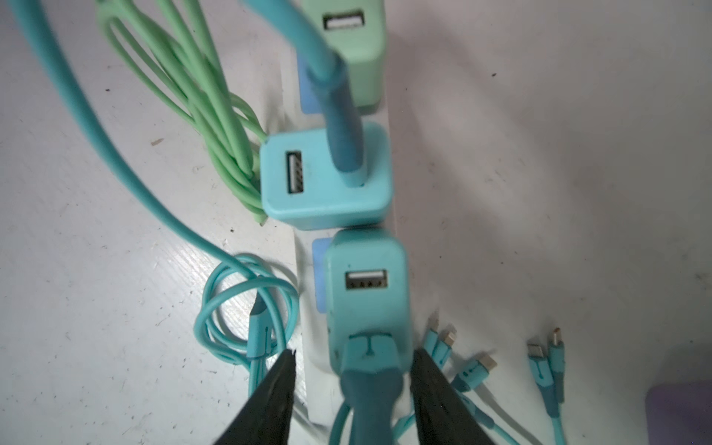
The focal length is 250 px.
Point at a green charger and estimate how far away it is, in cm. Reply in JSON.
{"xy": [349, 22], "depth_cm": 7.5}
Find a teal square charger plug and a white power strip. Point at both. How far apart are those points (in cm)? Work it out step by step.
Teal square charger plug: pixel (307, 197), depth ≈ 7.3 cm
White power strip: pixel (325, 397), depth ≈ 12.0 cm
Offset across the image ≈ 8.6 cm
Depth offset = 12.0 - 7.3 = 4.7 cm
Straight-line distance = sqrt(offset across the image^2 + depth offset^2) = sqrt(8.6^2 + 4.7^2) = 9.8 cm
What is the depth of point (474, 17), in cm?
14.7
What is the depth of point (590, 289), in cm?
14.7
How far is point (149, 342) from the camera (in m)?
0.150
